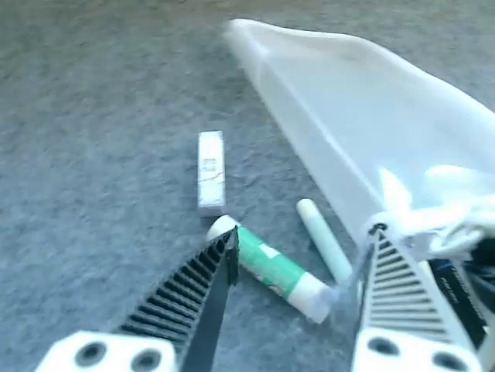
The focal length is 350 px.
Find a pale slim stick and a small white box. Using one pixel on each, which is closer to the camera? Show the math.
Pale slim stick: pixel (325, 241), depth ≈ 22.0 cm
Small white box: pixel (210, 171), depth ≈ 24.3 cm
Comparison: 22.0 < 24.3
Answer: pale slim stick
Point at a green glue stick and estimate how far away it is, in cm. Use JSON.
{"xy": [271, 267], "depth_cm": 20.5}
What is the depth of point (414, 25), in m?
0.38
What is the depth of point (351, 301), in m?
0.21
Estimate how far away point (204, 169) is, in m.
0.24
